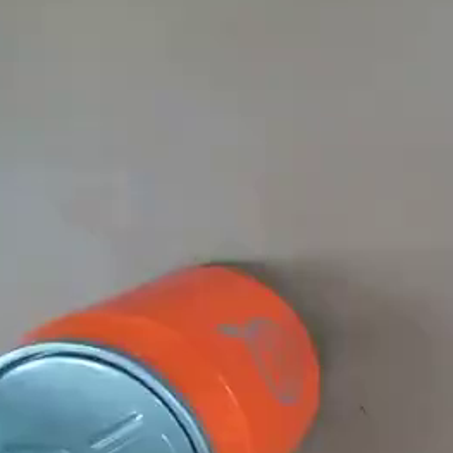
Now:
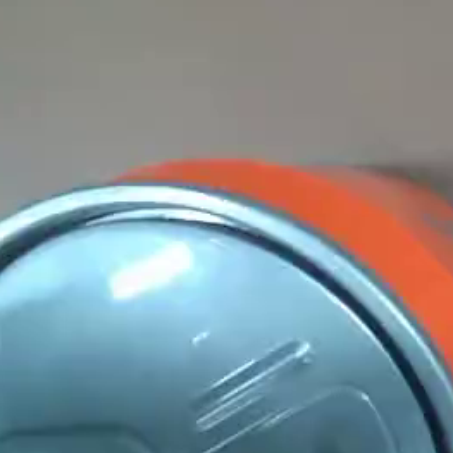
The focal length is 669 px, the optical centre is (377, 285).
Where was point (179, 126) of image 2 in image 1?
[109, 227]
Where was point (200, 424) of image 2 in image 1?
[95, 447]
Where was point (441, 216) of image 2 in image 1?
[256, 313]
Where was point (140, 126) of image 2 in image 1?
[82, 225]
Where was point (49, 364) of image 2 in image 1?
[27, 417]
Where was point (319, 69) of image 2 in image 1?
[199, 199]
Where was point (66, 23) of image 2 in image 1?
[32, 153]
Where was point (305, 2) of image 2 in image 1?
[190, 155]
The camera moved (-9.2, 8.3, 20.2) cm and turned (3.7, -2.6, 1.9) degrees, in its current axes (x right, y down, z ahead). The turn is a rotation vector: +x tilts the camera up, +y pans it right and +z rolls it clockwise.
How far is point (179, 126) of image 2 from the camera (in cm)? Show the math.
Same point in image 1: (109, 227)
Lens distortion: small
Without the rotation = (109, 227) rotated by (-3.7, 2.6, -1.9) degrees = (143, 279)
Shift in y = 279 − 126 = 153 px
Pixels from centre = 279 − 285 = -6 px
Depth = (focal length × move down − pixels from centre × move ahead) / shift = (669 × 8.3 − (-6) × 20.2) / 153 = (5552.7 − (-121.2)) / 153 = 5673.9 / 153 = 37.1 cm
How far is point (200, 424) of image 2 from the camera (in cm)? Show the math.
Same point in image 1: (95, 447)
Lens distortion: small
Without the rotation = (95, 447) rotated by (-3.7, 2.6, -1.9) degrees = (132, 499)
Shift in y = 499 − 424 = 75 px
Pixels from centre = 499 − 285 = 214 px
Depth = (focal length × move down − pixels from centre × move ahead) / shift = (669 × 8.3 − 214 × 20.2) / 75 = (5552.7 − 4322.8) / 75 = 1229.9 / 75 = 16.4 cm
